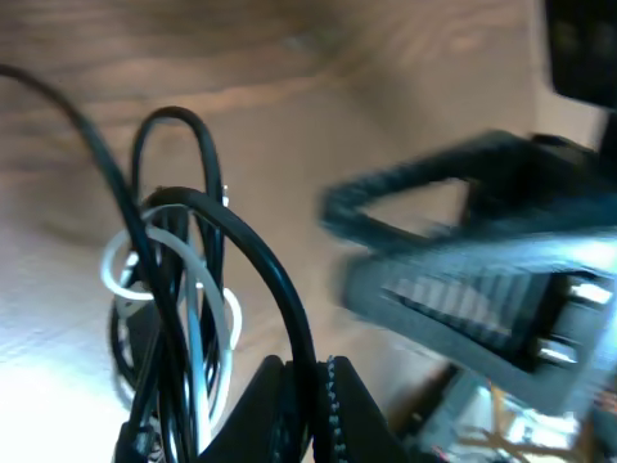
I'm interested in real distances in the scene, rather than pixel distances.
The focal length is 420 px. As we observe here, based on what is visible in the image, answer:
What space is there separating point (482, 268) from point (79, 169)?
23.5 centimetres

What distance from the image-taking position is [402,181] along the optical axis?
0.156 m

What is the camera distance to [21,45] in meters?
0.226

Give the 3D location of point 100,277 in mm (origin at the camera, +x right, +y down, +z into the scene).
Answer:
(-130, 29, 261)

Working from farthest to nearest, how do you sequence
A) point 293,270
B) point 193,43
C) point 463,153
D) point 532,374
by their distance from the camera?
point 293,270, point 193,43, point 463,153, point 532,374

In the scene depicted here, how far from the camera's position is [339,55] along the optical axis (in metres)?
0.392

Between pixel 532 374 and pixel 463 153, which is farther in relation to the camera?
pixel 463 153

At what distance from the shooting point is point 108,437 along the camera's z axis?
269mm

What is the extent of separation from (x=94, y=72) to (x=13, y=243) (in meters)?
0.110

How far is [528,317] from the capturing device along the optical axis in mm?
114

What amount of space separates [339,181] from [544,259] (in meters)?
0.306

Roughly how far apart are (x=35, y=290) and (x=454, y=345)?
0.231 m

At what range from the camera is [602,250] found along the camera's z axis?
97mm

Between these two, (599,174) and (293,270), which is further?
(293,270)

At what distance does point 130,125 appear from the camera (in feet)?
0.878

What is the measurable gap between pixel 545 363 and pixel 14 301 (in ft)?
0.843

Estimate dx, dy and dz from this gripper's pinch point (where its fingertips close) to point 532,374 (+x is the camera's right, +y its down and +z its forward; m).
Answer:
(0.063, 0.006, 0.020)

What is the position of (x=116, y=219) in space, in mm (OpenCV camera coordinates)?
(-122, -8, 266)

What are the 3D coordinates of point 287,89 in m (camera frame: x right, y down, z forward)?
(-0.018, -0.120, 0.353)

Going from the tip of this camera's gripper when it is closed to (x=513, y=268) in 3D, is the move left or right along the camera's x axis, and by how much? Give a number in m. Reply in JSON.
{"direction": "right", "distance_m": 0.052}

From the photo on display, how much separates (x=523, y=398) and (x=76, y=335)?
0.244 metres

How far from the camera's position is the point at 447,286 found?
0.375 ft

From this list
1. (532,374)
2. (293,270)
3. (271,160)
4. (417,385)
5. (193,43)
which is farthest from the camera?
(417,385)

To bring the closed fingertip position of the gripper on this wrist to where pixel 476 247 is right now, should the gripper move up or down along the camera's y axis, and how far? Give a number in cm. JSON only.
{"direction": "up", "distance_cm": 3.0}

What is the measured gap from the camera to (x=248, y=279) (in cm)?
33.7

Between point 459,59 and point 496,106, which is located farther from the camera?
point 496,106

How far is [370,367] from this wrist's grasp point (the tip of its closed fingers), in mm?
379
